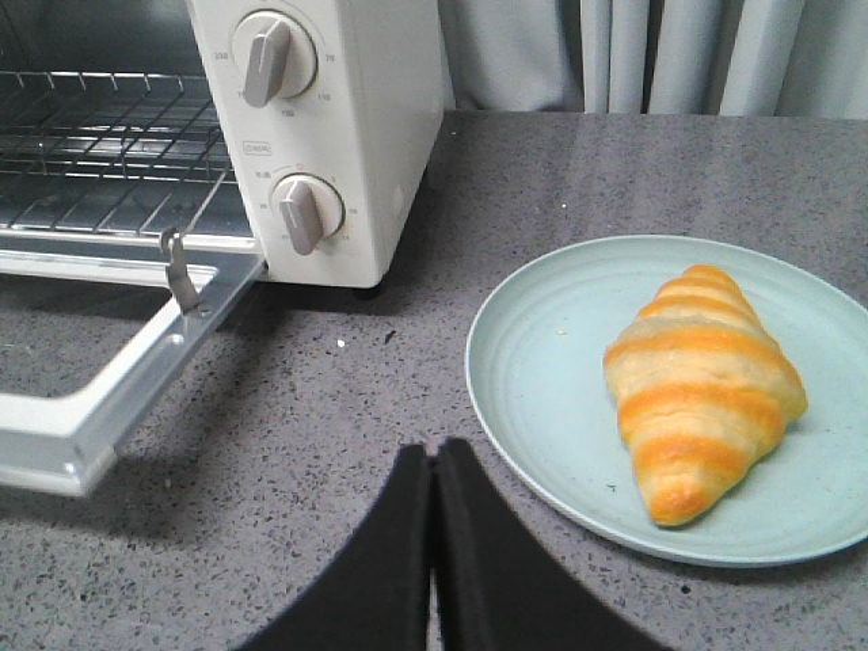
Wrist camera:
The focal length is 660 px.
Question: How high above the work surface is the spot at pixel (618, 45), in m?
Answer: about 0.054 m

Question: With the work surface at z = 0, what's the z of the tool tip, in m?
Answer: about 0.149 m

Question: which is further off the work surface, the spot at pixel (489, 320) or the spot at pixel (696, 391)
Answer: the spot at pixel (696, 391)

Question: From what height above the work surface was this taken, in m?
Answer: about 0.249 m

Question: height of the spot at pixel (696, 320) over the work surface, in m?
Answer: about 0.049 m

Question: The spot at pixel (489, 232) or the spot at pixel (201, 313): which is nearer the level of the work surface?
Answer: the spot at pixel (489, 232)

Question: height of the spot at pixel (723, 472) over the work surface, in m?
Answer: about 0.025 m

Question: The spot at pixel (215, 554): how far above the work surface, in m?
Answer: about 0.000 m

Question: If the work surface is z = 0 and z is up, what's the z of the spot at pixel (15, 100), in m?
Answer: about 0.050 m

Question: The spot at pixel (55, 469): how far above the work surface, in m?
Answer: about 0.034 m

